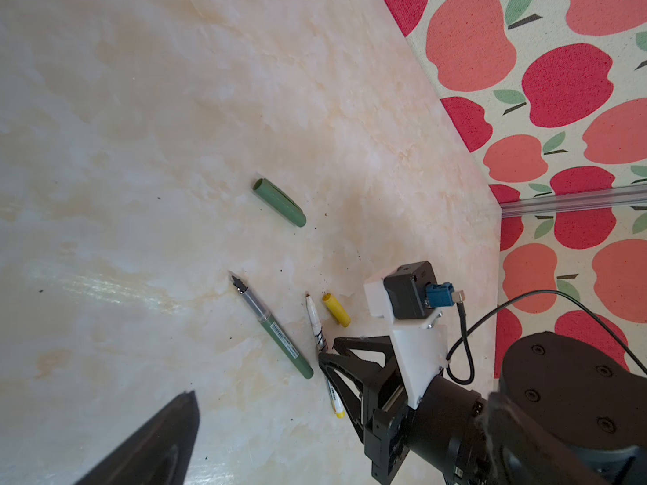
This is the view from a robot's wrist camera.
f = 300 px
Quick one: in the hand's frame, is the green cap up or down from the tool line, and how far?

Up by 0.9 centimeters

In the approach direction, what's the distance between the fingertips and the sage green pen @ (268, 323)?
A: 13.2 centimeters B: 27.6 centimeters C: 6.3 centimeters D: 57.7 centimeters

A

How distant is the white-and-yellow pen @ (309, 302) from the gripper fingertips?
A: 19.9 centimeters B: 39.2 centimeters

A

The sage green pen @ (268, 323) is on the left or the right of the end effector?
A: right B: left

B

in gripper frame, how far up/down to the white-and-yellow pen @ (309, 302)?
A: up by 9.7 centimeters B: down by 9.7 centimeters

B

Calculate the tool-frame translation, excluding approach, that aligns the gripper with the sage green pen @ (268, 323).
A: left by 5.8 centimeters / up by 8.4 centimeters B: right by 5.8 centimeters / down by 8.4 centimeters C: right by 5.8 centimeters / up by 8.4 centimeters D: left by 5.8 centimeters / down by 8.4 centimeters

D

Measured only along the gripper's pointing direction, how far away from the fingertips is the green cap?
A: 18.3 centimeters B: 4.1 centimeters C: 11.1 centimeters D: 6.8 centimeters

A

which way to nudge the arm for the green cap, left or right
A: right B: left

B

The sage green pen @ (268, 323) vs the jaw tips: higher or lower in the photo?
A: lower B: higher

B

